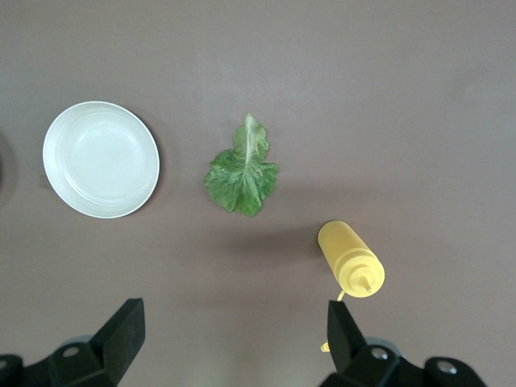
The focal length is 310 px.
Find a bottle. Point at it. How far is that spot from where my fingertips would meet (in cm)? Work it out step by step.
Where the fingertips would meet: at (239, 308), depth ≈ 16.4 cm
Bottle: at (357, 269), depth ≈ 40.4 cm
Forward = object depth − fingertip depth = 40.4 − 16.4 = 24.0 cm
Right of the fingertips ≈ 13.7 cm
Down from the fingertips ≈ 3.7 cm
Total distance = √(forward² + right² + down²) = √(24.0² + 13.7² + 3.7²) = 27.9 cm
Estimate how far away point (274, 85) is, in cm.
52.3
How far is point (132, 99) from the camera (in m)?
0.529
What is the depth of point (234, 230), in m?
0.574
